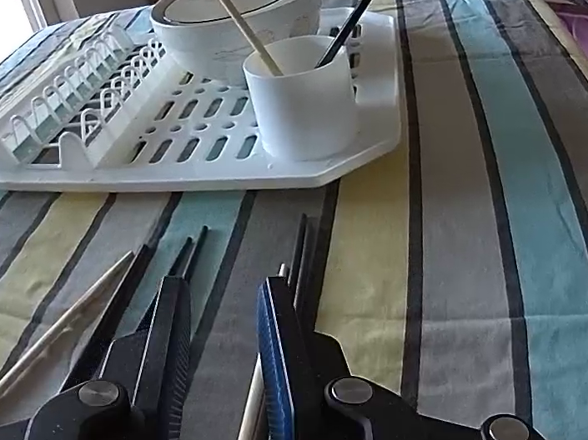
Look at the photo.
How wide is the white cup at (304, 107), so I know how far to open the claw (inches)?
2.5

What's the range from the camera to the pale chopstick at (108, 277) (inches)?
11.5

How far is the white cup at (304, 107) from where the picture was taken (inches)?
12.0

